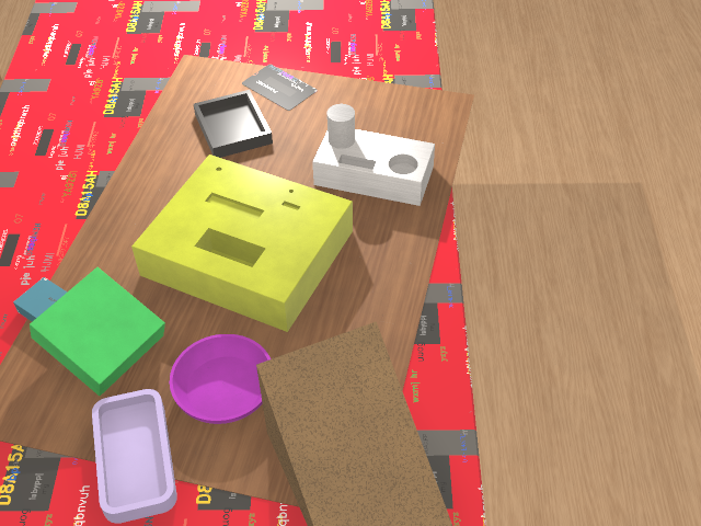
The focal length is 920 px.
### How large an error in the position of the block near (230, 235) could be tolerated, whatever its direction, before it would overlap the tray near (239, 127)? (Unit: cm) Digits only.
4.3

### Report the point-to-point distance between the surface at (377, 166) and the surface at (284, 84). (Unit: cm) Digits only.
22.8

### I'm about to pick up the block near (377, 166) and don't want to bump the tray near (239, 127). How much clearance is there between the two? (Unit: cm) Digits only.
7.0

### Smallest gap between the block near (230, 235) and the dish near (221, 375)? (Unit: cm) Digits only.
3.6

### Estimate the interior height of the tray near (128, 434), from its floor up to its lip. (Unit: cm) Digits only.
1.2

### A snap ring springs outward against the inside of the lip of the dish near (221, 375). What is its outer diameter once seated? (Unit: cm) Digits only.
9.2

